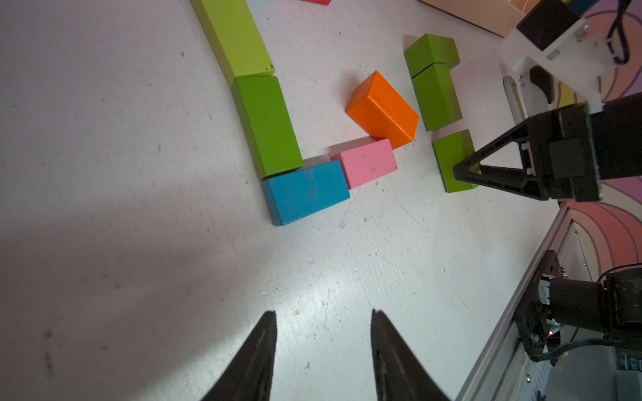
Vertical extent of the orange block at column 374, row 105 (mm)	29
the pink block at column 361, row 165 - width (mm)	28
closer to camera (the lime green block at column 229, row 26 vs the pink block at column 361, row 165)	lime green block
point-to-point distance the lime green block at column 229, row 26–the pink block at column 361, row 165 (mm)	125
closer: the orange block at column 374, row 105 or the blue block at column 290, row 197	blue block
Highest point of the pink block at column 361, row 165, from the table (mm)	15
